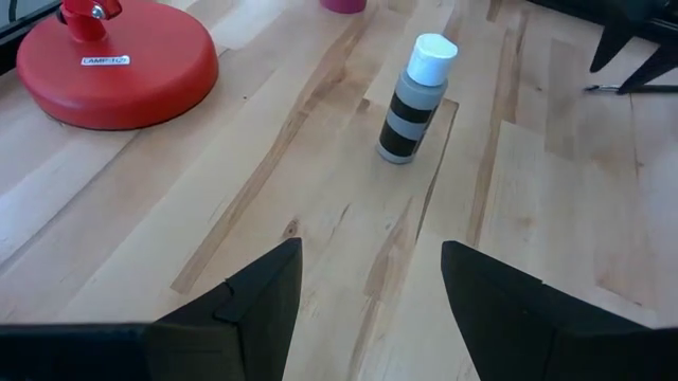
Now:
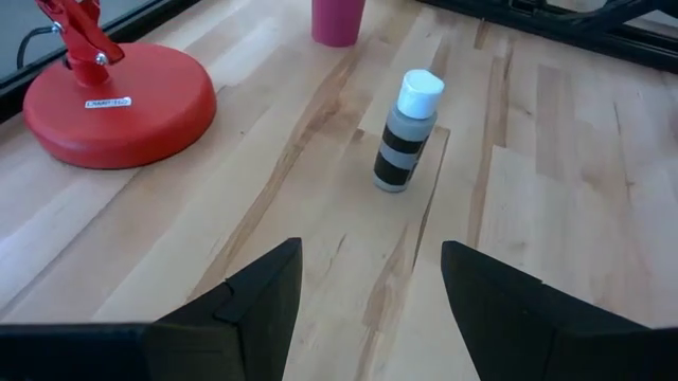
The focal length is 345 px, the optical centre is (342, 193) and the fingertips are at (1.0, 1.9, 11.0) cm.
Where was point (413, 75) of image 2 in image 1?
[426, 37]
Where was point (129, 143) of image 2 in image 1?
[127, 104]
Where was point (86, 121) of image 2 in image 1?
[82, 78]
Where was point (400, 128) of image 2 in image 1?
[410, 96]
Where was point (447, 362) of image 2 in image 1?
[447, 334]
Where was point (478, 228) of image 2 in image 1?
[483, 205]
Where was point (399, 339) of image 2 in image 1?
[400, 310]
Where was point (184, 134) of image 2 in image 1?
[185, 97]
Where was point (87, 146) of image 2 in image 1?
[83, 105]
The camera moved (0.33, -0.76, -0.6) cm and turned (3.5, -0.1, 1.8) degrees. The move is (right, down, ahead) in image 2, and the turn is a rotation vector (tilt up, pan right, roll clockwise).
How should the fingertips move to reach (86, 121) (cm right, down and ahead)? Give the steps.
In image 1: (82, 78)
Lens distortion: small
With the camera's turn undone = (82, 78) rotated by (-3.5, 0.1, -1.8) degrees = (84, 109)
Disparity in y = 109 − 121 = -12 px
Pixels from centre = 109 − 193 = -84 px
Depth = (focal length × move down − pixels from centre × move ahead) / disparity = (345 × (-0.76) − (-84) × (-0.6)) / (-12) = (-262.2 − 50.4) / (-12) = -312.6 / (-12) = 26.1 cm
Right of the camera ≈ -19.7 cm
Down from the camera ≈ -5.6 cm
From the fingertips = (right, down, depth) − fingertips = (-19.7, -5.6, 26.1) − (1.0, 1.9, 11.0) = (-20.7, -7.5, 15.1) cm
If I closed now, would that point be between the fingertips? no
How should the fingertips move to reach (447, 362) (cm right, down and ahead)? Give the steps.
In image 1: (447, 334)
Lens distortion: small
With the camera's turn undone = (447, 334) rotated by (-3.5, 0.1, -1.8) degrees = (455, 356)
Disparity in x = 455 − 447 = 8 px, too small to triangulate
Depth by eye ≈ 21.2 cm
Right of the camera ≈ 6.6 cm
Down from the camera ≈ 10.5 cm
From the fingertips = (right, down, depth) − fingertips = (6.6, 10.5, 21.2) − (1.0, 1.9, 11.0) = (5.6, 8.6, 10.2) cm
If I closed now, would that point be between the fingertips? no
